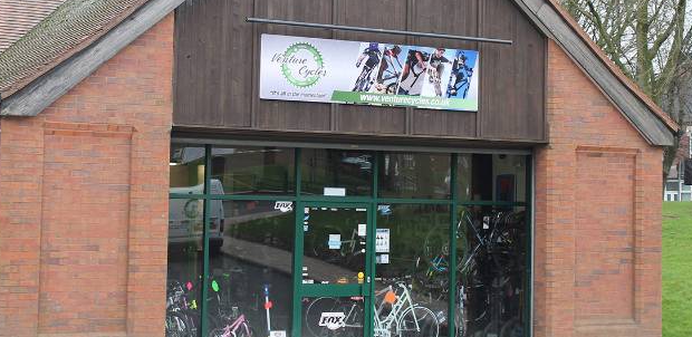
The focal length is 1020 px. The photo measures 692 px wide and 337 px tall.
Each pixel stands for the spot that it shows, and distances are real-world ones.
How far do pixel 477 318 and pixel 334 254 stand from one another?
2.32 m

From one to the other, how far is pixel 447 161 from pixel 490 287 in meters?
1.87

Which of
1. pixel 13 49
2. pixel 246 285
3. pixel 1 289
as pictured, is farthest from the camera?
pixel 13 49

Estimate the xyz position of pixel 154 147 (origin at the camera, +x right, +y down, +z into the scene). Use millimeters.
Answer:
(-2139, -231, 11482)

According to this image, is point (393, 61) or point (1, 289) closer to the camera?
point (1, 289)

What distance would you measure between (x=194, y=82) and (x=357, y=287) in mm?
3494

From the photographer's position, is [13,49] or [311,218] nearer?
[311,218]

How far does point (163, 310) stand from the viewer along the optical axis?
37.6ft

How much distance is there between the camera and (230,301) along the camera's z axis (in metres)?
12.6

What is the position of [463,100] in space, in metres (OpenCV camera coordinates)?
(1.51, -0.86, 13.02)

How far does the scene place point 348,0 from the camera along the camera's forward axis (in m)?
12.6

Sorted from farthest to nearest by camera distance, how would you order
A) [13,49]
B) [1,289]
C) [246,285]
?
[13,49]
[246,285]
[1,289]

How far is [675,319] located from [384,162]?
26.8ft

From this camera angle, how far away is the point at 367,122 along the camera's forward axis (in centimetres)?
1258

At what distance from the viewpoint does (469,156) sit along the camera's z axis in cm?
1390

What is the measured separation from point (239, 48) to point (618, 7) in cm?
1202

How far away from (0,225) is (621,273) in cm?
804

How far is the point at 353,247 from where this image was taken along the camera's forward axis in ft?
43.6

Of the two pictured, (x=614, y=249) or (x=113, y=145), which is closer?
(x=113, y=145)

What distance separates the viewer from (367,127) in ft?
41.3

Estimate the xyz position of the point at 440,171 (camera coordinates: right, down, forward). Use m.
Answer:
(1.28, 0.04, 13.81)

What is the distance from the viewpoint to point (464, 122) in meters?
13.0

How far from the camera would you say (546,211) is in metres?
13.5
